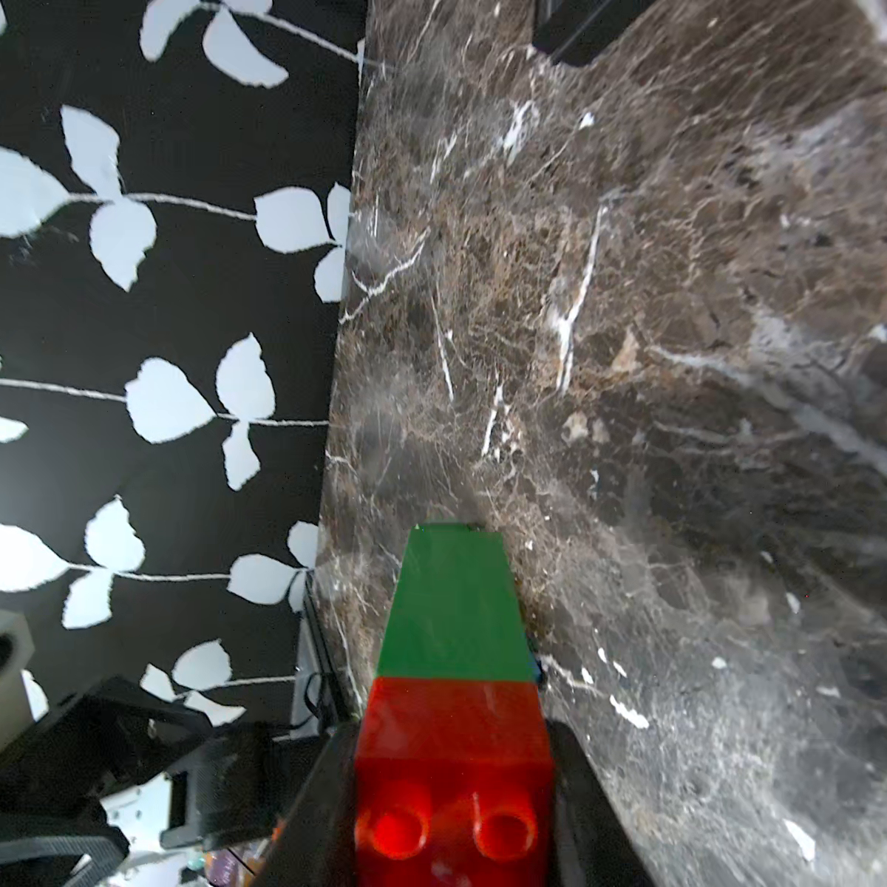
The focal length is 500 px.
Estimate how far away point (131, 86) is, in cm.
53.0
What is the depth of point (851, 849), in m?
0.116
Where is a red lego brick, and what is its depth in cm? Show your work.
Location: (452, 746)
Endpoints: (357, 781), (552, 785)
Apparent span = sqrt((552 - 357)^2 + (785 - 781)^2) = 195 px
Real span ≈ 2.9 cm
Depth = focal length * real span / apparent span = 500 * 2.9 / 195 = 7.4 cm
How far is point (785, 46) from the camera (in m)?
0.135
